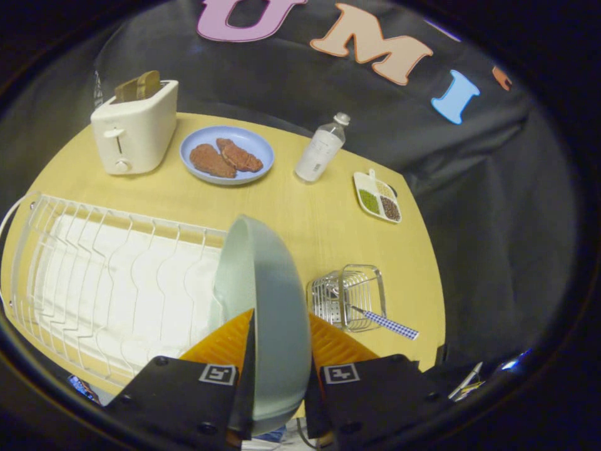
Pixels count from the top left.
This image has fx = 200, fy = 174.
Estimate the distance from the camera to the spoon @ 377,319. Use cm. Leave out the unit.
22

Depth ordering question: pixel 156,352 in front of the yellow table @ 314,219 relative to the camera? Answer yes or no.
Yes.

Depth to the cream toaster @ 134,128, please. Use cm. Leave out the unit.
19

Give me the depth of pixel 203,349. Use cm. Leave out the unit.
8

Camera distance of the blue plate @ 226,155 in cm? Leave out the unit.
38

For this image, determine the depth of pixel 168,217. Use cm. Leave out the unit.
28

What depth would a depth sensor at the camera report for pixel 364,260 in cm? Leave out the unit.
41

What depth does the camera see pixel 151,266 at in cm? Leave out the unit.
22

